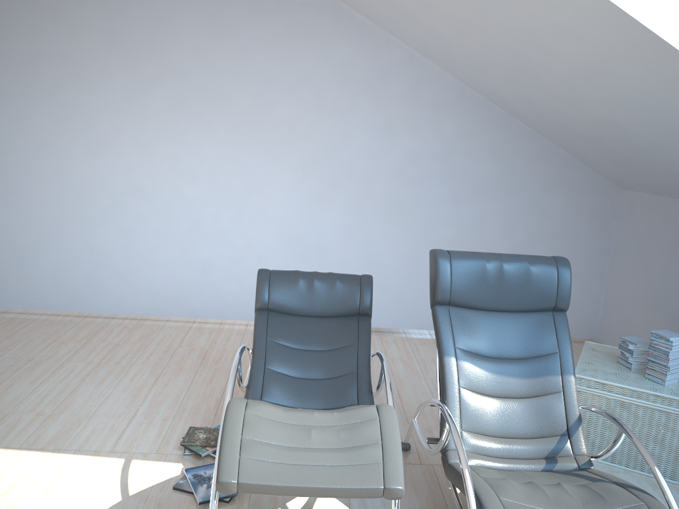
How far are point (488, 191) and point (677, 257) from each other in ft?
5.33

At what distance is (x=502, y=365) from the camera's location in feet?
9.72

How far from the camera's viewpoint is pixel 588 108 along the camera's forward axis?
3.78 meters

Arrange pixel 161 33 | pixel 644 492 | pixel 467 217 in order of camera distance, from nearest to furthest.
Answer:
pixel 644 492 → pixel 161 33 → pixel 467 217

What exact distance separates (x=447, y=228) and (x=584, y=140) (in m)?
1.41

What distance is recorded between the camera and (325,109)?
17.0ft

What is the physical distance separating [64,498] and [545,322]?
2556 millimetres

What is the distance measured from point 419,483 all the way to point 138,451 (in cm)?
157

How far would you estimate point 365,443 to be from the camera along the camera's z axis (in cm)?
219

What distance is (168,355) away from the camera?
470 centimetres

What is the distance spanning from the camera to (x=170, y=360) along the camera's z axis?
459cm

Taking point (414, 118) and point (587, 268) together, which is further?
point (587, 268)

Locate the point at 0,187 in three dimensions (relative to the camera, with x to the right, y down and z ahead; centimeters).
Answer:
(-300, -59, 521)

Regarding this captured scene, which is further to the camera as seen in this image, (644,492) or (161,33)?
(161,33)

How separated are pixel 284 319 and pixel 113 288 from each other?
2558 mm

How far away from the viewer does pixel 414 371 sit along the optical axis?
4714 mm

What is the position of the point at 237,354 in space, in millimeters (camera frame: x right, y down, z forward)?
(-529, 515, 3036)

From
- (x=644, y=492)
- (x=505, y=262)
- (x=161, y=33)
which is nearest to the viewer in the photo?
(x=644, y=492)

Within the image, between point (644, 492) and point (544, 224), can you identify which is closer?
point (644, 492)

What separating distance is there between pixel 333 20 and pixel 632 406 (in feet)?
12.3

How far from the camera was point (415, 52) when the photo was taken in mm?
5121

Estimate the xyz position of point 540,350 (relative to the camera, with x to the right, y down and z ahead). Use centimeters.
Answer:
(102, 49, 299)

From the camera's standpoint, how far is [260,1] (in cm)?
499
